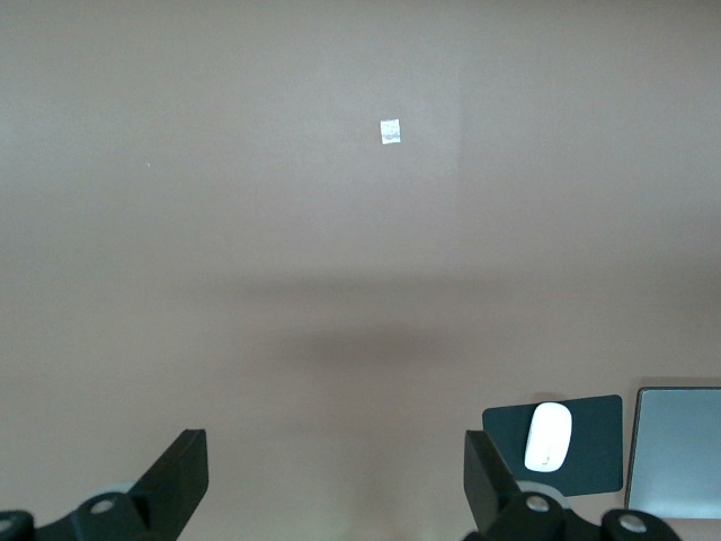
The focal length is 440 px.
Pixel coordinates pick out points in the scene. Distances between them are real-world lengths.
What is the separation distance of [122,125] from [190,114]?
95 millimetres

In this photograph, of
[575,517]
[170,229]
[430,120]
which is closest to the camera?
[575,517]

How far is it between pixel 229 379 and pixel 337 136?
1.251 ft

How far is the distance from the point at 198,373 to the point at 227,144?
0.332 m

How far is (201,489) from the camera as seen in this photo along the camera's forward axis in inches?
5.73

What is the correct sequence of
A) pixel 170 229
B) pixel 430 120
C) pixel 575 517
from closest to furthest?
pixel 575 517 → pixel 430 120 → pixel 170 229

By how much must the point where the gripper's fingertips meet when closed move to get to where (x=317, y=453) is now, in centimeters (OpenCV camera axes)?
(-6.2, 21.1, 50.3)

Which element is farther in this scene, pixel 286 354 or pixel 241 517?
pixel 241 517

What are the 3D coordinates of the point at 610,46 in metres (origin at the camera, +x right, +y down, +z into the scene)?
(0.310, -0.288, 0.544)

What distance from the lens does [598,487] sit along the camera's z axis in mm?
671

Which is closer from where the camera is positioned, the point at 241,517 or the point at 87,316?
the point at 87,316

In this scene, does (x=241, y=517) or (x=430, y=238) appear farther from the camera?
(x=241, y=517)

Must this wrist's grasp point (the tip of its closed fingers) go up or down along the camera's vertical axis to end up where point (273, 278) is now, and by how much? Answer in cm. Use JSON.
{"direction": "up", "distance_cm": 5.7}

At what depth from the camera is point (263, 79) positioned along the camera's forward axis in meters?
0.561

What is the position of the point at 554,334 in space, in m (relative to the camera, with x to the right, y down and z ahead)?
(0.274, 0.084, 0.624)

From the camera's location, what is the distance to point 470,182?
58.3cm

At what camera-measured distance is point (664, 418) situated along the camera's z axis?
25.26 inches

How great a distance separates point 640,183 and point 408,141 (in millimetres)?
315

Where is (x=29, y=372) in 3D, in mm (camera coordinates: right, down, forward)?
(-503, 146, 651)

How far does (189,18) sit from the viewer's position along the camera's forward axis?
54.7 centimetres

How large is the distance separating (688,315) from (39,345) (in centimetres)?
94.4

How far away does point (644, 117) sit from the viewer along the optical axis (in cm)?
56.1

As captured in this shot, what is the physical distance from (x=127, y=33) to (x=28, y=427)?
59.8 centimetres

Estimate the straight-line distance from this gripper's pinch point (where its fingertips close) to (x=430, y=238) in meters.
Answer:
0.461

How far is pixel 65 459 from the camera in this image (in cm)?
67.9

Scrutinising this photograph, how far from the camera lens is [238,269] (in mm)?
615

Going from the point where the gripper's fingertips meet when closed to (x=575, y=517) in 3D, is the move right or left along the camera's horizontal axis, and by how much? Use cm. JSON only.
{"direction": "right", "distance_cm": 6.2}
